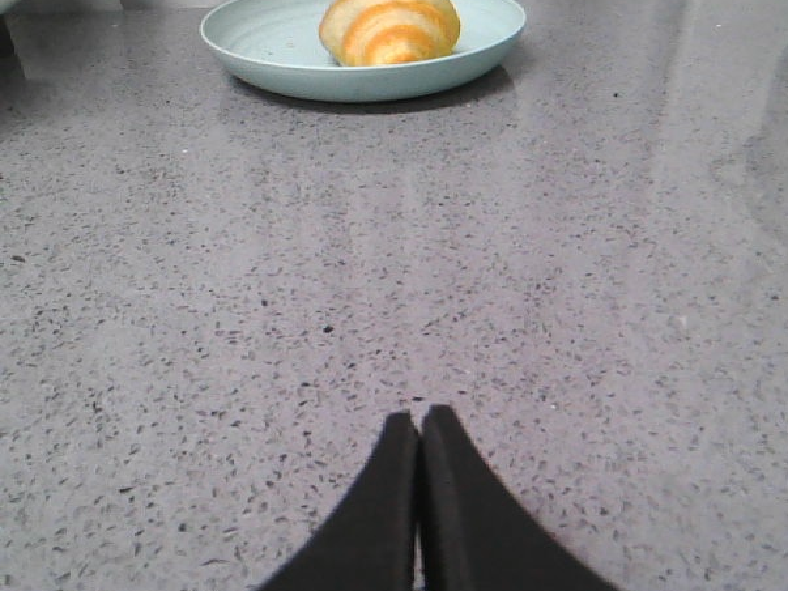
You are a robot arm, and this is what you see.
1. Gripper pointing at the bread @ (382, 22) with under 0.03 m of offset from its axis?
no
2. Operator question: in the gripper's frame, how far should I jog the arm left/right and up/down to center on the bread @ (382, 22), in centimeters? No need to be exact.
left 2, up 8
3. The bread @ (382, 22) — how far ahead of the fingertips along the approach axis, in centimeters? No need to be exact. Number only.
29
